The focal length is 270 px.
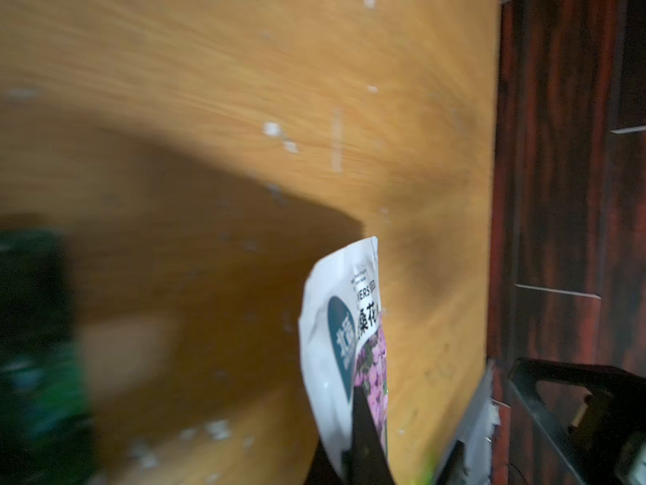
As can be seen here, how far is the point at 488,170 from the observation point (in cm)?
41.8

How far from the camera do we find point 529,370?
0.154 meters

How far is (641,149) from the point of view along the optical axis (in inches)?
13.44

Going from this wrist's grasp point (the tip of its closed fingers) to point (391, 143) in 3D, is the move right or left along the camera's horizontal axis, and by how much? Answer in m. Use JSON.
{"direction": "right", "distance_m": 0.042}

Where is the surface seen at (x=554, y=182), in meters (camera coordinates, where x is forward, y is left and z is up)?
(0.408, -0.370, 0.090)

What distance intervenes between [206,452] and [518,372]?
0.549 feet

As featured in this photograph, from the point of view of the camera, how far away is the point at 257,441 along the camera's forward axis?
11.9 cm

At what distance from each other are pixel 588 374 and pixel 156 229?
0.234 metres

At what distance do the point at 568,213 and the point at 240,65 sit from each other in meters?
0.510

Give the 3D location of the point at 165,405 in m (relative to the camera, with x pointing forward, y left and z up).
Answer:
(0.092, 0.051, -0.050)

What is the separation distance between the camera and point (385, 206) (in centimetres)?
18.9

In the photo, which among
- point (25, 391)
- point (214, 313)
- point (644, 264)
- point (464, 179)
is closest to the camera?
point (25, 391)

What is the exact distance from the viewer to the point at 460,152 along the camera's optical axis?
30.8 cm

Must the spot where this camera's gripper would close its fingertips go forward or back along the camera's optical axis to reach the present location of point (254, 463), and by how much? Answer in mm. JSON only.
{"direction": "forward", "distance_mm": 24}

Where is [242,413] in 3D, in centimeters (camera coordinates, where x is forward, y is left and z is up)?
(11.3, 3.2, -6.5)

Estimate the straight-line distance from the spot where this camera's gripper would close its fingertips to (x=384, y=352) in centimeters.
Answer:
4.0

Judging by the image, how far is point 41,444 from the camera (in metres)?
0.072

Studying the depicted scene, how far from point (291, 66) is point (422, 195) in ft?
0.506

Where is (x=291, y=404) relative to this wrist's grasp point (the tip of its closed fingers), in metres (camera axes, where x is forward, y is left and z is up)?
(0.038, 0.022, -0.022)

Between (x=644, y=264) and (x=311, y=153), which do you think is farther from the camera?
(x=644, y=264)

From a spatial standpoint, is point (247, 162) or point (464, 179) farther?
point (464, 179)

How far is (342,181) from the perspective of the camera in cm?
15.3

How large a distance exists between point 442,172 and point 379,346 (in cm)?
20.7

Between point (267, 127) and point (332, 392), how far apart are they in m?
0.097

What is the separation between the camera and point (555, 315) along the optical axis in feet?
1.383

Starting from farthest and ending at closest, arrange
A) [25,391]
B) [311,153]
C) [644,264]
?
[644,264]
[311,153]
[25,391]

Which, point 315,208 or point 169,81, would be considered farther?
point 315,208
